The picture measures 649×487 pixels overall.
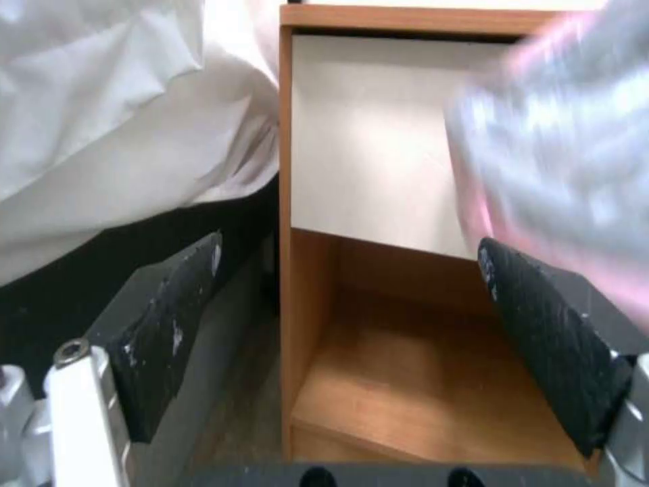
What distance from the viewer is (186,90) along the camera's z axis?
0.279 meters

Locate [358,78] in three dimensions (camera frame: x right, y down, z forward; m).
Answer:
(0.033, -0.120, 0.318)

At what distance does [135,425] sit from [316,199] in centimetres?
29.8

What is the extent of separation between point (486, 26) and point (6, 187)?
30.8cm

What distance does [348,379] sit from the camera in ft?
1.726

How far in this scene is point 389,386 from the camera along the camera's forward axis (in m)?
0.519

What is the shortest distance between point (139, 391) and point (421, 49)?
0.302m

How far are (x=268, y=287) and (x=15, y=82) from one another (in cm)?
63.3

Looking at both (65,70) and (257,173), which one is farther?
(257,173)

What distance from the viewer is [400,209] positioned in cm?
34.2

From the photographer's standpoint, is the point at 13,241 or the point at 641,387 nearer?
the point at 641,387

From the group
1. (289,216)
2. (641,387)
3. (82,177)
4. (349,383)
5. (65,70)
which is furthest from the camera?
(349,383)

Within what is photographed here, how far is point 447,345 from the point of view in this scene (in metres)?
0.597

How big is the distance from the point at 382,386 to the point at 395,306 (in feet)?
0.620

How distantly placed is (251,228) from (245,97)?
0.668ft

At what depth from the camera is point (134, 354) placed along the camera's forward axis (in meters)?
0.075

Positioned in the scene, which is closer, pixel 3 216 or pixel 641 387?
pixel 641 387

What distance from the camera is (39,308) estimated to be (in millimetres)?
218

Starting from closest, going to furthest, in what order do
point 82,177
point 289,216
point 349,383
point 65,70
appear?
1. point 65,70
2. point 82,177
3. point 289,216
4. point 349,383

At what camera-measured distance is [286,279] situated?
40.6 centimetres

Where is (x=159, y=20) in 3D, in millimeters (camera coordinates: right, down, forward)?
(-89, -90, 175)

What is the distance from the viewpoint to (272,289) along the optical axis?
76.5 cm

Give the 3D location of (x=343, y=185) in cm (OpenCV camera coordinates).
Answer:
(2.0, -4.6, 35.2)
